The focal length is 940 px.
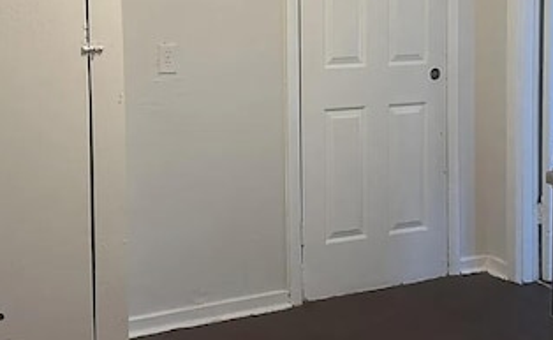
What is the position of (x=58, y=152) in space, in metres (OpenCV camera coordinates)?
(-0.64, -0.05, 2.79)

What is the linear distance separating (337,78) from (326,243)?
724 millimetres

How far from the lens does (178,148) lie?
3759mm

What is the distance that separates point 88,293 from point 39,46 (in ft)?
2.49

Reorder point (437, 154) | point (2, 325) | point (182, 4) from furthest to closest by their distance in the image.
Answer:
point (437, 154)
point (182, 4)
point (2, 325)

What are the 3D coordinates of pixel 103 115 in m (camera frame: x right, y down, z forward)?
(-0.52, -0.16, 2.82)

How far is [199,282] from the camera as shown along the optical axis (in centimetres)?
387

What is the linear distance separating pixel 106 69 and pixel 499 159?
7.20 feet

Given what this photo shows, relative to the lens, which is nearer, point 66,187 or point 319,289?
point 66,187

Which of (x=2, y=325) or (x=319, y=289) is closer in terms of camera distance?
(x=2, y=325)

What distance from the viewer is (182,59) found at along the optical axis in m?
3.71

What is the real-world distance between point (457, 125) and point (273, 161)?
95cm

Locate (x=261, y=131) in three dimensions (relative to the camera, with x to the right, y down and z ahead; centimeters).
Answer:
(-6, -16, 392)

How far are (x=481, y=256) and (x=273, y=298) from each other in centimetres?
111

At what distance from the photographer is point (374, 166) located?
4.20 meters

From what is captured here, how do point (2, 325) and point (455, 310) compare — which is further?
point (455, 310)

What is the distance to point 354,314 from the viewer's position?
3.96 metres

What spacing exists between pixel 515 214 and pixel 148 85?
5.88ft

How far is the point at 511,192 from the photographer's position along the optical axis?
4305mm

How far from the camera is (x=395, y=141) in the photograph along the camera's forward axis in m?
4.23

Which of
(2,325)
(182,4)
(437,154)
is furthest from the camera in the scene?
(437,154)

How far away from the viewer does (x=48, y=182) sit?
2783mm

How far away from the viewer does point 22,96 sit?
8.90 ft
